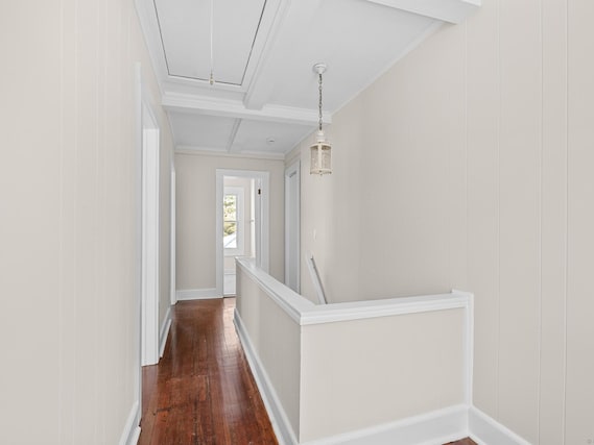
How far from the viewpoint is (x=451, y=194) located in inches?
75.7

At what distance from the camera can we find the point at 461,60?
186 cm

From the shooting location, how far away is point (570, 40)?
4.33 feet

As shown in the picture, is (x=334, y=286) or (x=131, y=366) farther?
(x=334, y=286)

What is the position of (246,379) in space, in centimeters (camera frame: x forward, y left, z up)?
(245, 36, -113)

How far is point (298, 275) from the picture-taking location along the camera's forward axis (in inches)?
196

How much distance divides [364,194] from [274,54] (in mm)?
1314

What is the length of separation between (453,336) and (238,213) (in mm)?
6706

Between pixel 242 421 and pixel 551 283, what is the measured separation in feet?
5.65

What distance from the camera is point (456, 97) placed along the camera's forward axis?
1891mm

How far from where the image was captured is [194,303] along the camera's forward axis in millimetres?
5049

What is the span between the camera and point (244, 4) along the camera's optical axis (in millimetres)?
1913

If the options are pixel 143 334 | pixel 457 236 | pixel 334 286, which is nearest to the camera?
pixel 457 236

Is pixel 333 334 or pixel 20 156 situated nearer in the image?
pixel 20 156

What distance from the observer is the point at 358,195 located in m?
3.04

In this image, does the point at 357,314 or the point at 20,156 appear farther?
the point at 357,314

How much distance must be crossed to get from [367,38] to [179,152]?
388 centimetres

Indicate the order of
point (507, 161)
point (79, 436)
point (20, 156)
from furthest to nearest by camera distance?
1. point (507, 161)
2. point (79, 436)
3. point (20, 156)

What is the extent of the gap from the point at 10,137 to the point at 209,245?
4.83m

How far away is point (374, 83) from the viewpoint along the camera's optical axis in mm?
2768

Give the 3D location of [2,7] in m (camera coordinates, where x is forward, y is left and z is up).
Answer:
(0.71, 0.60, 0.44)

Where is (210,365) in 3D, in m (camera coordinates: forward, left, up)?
(2.74, 0.69, -1.14)

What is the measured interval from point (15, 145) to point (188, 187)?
4.76 metres
